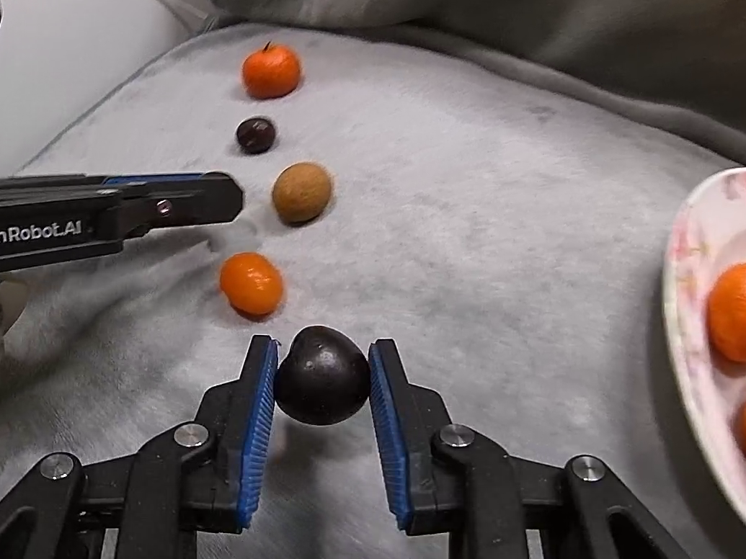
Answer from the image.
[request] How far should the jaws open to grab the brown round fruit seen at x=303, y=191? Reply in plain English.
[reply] Around 2.9 cm, I'd say.
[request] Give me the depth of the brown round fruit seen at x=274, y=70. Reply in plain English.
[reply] Depth: 28.0 cm.
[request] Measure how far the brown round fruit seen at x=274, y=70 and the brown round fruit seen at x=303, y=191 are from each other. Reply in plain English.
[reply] They're about 12.2 cm apart.
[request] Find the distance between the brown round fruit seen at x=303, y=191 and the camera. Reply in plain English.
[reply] Roughly 20.1 cm.
